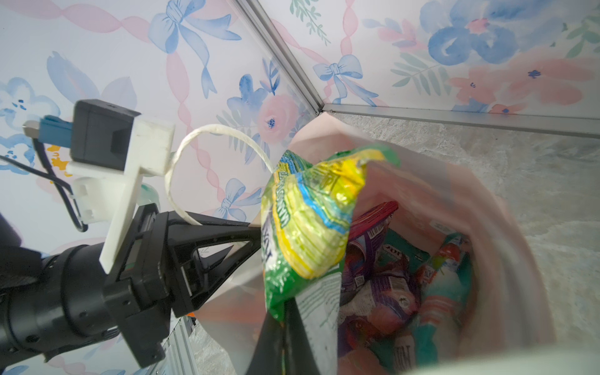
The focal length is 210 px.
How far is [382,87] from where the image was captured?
1.518 ft

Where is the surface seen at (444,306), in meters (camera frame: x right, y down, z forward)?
(0.139, 0.096, 0.181)

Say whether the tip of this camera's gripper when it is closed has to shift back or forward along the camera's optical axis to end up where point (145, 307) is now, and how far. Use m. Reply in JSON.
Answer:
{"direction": "forward", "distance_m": 0.028}

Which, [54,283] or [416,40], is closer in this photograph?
[54,283]

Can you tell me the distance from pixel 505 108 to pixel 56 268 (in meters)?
0.577

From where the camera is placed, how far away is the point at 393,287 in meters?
0.223

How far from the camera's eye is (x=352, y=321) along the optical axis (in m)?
0.237

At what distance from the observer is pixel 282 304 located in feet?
0.255

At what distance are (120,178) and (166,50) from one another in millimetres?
412

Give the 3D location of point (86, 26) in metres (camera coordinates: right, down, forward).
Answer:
(-0.324, -0.249, 0.344)

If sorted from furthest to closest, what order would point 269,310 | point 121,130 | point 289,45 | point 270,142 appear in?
point 270,142, point 289,45, point 121,130, point 269,310

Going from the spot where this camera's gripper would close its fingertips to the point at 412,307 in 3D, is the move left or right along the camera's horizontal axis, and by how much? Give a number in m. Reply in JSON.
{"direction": "right", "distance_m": 0.126}

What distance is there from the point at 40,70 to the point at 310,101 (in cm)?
55.9

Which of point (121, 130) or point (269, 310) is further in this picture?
point (121, 130)

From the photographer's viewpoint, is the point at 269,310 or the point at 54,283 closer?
the point at 269,310

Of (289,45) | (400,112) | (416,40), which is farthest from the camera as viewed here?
(289,45)

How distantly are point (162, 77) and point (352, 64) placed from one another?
15.73 inches

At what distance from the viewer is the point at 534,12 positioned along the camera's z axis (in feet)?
0.790

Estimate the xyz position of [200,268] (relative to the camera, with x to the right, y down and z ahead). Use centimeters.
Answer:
(-7.0, 6.4, 17.7)

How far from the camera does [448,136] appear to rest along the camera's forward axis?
37.3cm

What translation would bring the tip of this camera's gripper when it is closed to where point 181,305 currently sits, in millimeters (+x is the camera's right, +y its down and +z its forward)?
(-76, 33, 65)

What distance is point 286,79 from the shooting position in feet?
1.932

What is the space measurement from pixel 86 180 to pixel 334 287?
149 mm

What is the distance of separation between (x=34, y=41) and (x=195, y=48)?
0.239 metres

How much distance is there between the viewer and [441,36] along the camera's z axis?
31.4 cm

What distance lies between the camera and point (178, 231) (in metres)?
0.155

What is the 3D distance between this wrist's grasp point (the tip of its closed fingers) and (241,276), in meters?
0.117
